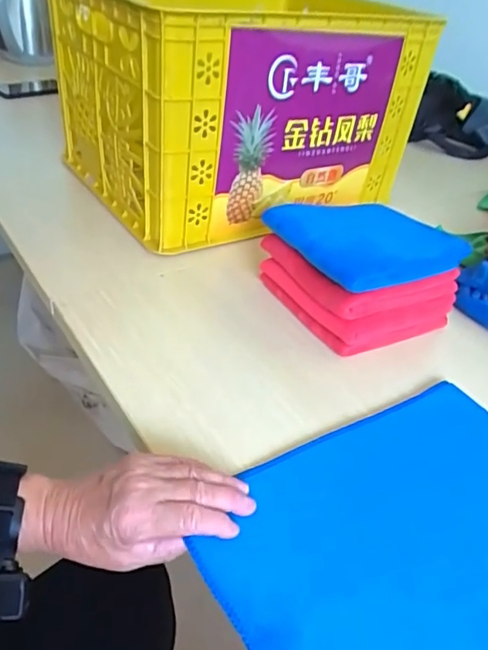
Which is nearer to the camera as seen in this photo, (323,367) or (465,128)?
(323,367)

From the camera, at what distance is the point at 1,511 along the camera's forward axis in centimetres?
36.5

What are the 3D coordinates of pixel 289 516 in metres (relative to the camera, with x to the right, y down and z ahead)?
(0.034, 0.145, 0.397)

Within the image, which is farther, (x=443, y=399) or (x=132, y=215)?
(x=132, y=215)

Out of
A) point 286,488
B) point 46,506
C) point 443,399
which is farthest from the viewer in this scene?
point 443,399

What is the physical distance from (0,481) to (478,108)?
1.576 meters

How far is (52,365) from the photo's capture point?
1.391 metres

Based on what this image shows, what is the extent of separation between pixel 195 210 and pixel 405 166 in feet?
2.503

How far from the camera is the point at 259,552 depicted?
0.375 meters

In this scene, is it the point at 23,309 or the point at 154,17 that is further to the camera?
the point at 23,309

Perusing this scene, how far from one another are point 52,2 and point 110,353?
2.227ft

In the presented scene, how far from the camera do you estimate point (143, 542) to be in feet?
1.212

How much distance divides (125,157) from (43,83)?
0.915m

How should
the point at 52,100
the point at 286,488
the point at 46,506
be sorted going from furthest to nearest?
the point at 52,100 > the point at 286,488 > the point at 46,506

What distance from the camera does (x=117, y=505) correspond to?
35.4cm

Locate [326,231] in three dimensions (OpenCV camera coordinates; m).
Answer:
(0.095, -0.108, 0.606)

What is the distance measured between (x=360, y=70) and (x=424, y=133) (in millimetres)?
778

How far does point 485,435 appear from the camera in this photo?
0.487 m

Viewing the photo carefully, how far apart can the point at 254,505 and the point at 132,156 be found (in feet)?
1.624

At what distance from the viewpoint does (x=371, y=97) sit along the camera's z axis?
0.808 meters

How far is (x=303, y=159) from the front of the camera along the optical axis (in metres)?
0.785

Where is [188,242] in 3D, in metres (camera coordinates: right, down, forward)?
(-0.077, -0.115, 0.735)

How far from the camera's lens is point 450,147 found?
1413 millimetres
